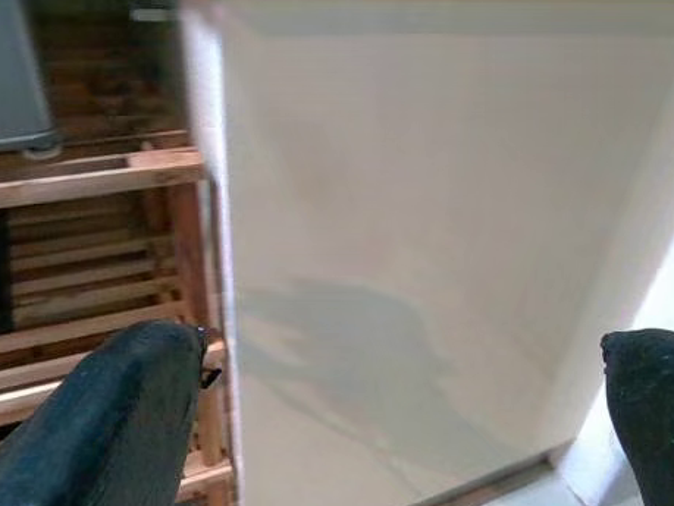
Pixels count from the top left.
- how far is the spot at 344,153 from the spot at 179,426 in real life
Give it in cm. Round it. Number only.
= 36
- I'm trying to figure out how much farther back the spot at 344,153 is than the spot at 179,426. Any idea? Give it in cm. Round it. Number only.
= 34
- distance camera the spot at 9,203
Give it in cm. Round it. Number only.
= 41
- I'm trying to tell which is farther from the camera, the spot at 15,392 or the spot at 146,363.
= spot at 15,392
- Tell me how far into the scene the spot at 366,238 sits, measured from the camera. Give it in cm. Round it. Number only.
= 49
- Distance of the spot at 320,233 from the lens? Give it in cm. Round it. Number only.
= 47
